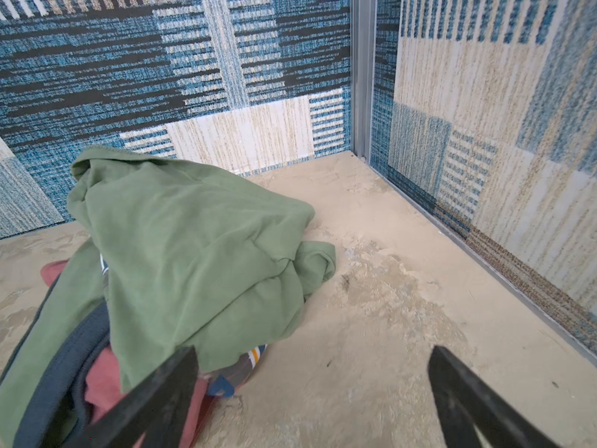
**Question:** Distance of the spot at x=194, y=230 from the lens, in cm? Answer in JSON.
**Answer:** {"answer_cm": 19.9}

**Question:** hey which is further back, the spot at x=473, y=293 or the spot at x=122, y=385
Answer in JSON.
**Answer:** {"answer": "spot at x=473, y=293"}

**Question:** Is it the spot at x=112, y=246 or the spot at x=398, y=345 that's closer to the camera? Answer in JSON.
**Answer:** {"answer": "spot at x=112, y=246"}

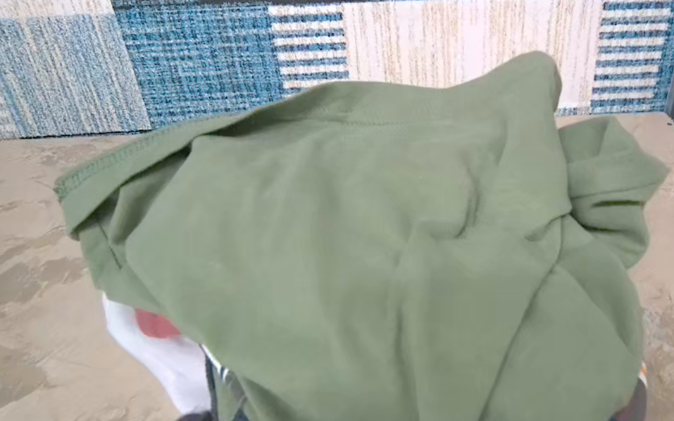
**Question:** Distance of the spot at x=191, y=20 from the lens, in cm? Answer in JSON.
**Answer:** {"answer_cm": 48.5}

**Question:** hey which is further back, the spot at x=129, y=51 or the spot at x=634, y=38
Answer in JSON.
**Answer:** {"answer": "spot at x=129, y=51"}

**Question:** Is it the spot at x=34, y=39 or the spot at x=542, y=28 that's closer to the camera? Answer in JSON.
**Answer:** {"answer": "spot at x=542, y=28"}

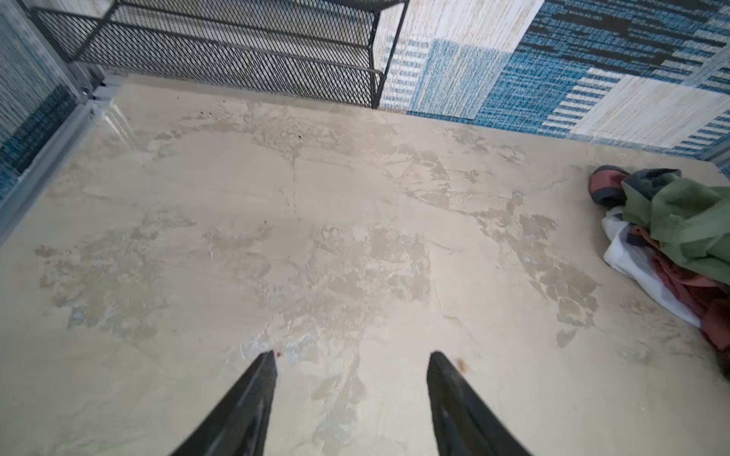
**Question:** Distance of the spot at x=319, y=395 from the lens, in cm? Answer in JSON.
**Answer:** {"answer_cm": 22.1}

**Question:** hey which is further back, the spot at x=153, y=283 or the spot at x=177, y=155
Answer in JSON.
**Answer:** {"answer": "spot at x=177, y=155"}

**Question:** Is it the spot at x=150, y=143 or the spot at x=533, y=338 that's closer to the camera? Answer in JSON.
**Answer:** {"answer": "spot at x=533, y=338"}

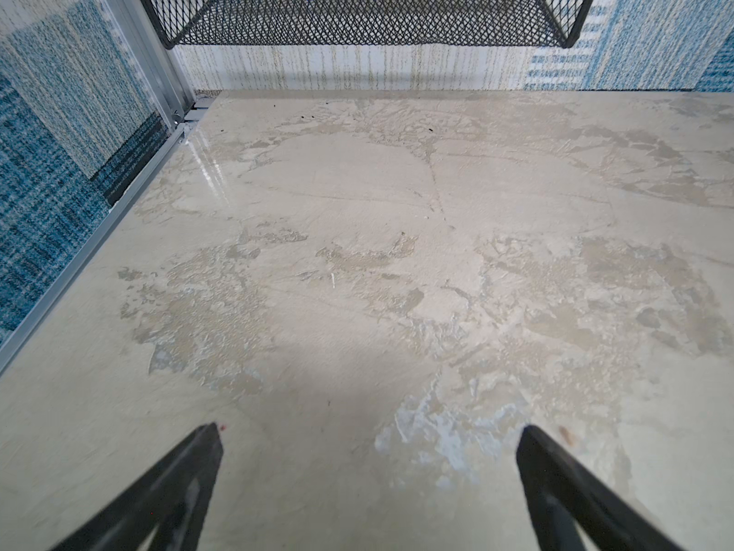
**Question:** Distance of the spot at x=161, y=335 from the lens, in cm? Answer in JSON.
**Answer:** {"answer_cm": 19.2}

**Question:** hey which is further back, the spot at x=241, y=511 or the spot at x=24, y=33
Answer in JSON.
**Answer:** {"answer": "spot at x=24, y=33"}

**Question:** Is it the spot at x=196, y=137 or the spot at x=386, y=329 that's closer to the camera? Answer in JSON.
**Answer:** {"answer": "spot at x=386, y=329"}

